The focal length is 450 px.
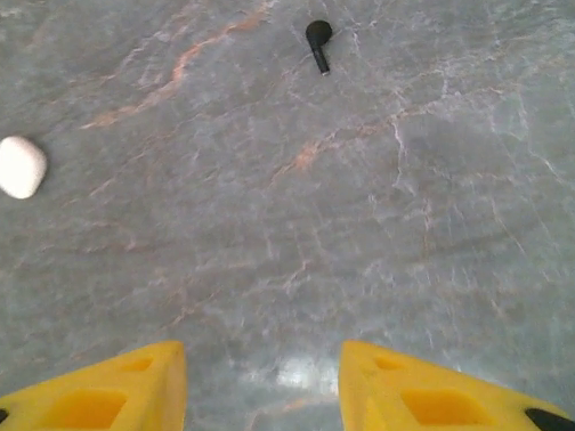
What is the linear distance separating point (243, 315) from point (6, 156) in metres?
0.232

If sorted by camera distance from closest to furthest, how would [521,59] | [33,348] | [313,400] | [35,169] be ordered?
1. [521,59]
2. [313,400]
3. [35,169]
4. [33,348]

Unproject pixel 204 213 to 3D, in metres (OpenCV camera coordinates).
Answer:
(-0.061, -0.001, 0.328)

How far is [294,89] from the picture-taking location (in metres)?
0.294

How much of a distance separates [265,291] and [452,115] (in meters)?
0.171

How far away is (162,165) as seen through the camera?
0.332 metres

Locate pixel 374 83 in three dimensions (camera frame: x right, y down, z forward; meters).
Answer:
(0.055, -0.083, 0.280)

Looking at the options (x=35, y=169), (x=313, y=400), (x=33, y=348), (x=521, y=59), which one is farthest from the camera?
(x=33, y=348)

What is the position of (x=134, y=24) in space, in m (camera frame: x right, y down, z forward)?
(-0.115, -0.143, 0.320)

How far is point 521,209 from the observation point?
0.880 ft

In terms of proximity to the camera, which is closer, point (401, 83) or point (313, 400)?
point (401, 83)

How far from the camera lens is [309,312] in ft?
1.038

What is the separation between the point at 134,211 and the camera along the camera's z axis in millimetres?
345

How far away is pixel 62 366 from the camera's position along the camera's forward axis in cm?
39.3

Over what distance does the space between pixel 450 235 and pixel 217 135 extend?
0.555 ft

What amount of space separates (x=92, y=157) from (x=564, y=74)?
32.7cm

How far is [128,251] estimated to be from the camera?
0.353 m

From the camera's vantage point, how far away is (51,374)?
0.398 metres

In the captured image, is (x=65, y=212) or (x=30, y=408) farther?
(x=65, y=212)

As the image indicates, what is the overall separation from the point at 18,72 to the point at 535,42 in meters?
0.383

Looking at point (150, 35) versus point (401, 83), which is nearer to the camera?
point (401, 83)

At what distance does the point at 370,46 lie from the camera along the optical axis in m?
0.277

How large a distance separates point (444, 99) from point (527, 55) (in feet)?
0.161
